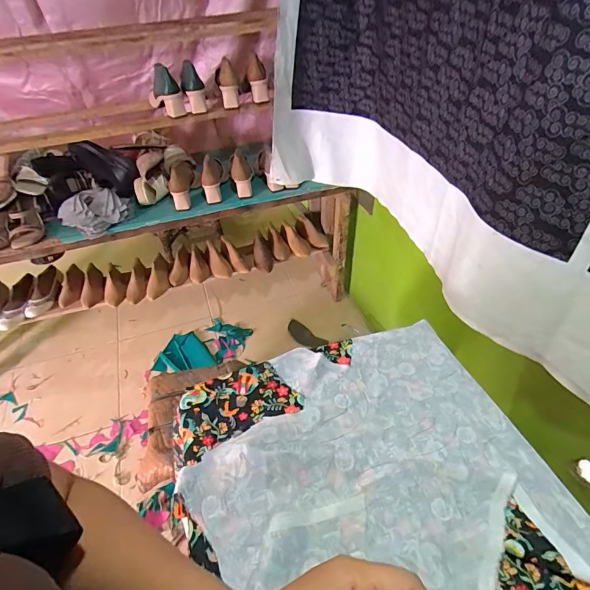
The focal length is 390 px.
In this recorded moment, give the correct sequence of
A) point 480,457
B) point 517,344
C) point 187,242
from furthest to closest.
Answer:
point 187,242, point 517,344, point 480,457

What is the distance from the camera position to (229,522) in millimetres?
504

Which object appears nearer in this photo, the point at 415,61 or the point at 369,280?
the point at 415,61

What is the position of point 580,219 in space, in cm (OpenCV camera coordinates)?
(43.9, -11.6, 60.5)

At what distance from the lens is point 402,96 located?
1006 millimetres

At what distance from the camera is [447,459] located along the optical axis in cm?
55.9

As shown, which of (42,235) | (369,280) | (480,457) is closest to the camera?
(480,457)

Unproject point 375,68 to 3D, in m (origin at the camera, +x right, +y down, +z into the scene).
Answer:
(0.230, -0.642, 1.116)

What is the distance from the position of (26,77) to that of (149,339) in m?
0.999

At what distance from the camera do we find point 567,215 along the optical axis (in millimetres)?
615

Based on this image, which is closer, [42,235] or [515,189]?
[515,189]

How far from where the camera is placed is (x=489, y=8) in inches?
26.29

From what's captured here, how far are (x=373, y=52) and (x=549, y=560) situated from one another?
116.7cm

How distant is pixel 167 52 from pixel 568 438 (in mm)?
1471

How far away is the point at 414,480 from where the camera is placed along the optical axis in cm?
52.4

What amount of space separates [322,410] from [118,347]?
4.247 ft

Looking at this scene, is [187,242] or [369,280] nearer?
[369,280]

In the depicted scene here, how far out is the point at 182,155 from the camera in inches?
49.85

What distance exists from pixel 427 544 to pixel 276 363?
13.33 inches

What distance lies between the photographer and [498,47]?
0.654 m

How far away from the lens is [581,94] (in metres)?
0.535

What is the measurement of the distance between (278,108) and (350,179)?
323mm

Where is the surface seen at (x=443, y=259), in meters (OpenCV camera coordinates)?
(0.351, -0.084, 0.928)
